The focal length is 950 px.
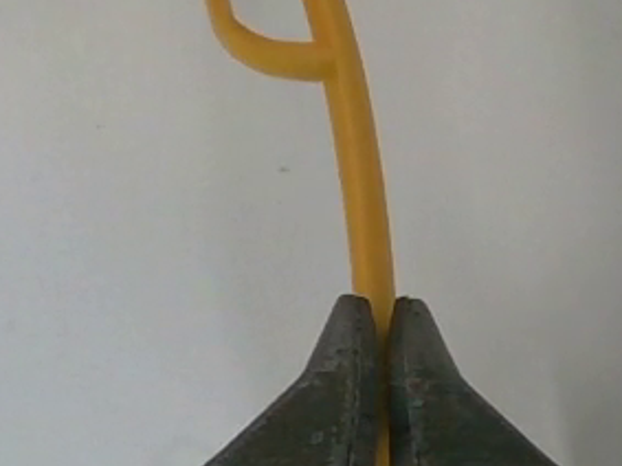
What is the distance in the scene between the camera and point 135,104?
331 millimetres

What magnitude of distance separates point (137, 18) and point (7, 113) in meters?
0.056

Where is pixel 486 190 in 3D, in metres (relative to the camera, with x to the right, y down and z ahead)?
(0.061, -0.015, 0.321)

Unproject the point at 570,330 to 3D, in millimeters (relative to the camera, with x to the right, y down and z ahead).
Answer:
(90, 34, 322)

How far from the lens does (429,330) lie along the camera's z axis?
0.415ft

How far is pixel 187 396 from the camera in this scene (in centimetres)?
33.7

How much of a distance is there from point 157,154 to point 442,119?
0.099 m

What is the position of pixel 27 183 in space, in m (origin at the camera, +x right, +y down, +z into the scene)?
(-0.097, -0.017, 0.337)

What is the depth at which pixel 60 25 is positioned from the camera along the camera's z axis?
0.332 metres

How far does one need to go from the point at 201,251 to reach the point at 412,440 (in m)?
0.247

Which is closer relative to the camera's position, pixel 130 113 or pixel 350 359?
pixel 350 359

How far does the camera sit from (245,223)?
33.1 cm

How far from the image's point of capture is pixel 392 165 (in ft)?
1.062

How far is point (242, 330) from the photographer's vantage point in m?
0.334

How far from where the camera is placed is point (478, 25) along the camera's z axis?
0.317 metres

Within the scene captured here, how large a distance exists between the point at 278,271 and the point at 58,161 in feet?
0.279

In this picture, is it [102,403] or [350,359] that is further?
[102,403]

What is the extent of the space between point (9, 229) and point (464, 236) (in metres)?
0.158

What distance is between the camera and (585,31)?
313 mm

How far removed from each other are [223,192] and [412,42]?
0.271ft
